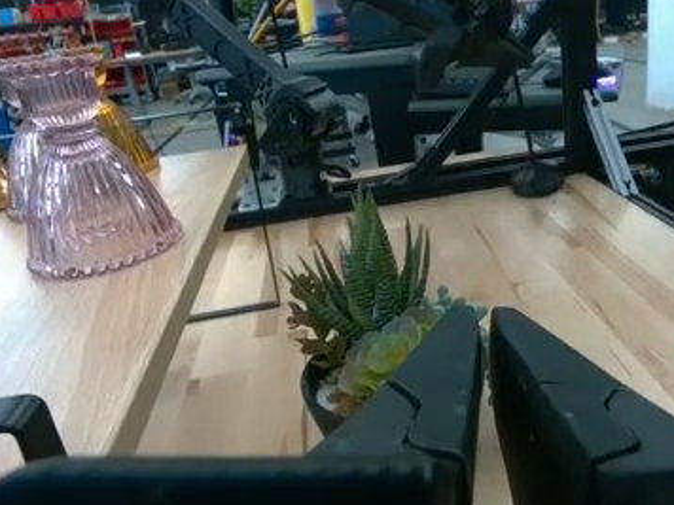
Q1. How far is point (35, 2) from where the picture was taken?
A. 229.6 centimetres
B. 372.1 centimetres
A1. B

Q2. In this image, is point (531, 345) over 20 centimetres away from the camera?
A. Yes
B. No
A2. B

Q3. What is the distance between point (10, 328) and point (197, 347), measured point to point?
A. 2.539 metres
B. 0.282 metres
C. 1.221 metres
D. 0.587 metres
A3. B

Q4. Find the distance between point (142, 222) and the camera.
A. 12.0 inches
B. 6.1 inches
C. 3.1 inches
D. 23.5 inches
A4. A

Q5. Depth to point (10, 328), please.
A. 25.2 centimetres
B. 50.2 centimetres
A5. A

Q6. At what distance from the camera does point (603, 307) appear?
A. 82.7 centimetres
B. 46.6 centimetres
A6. B

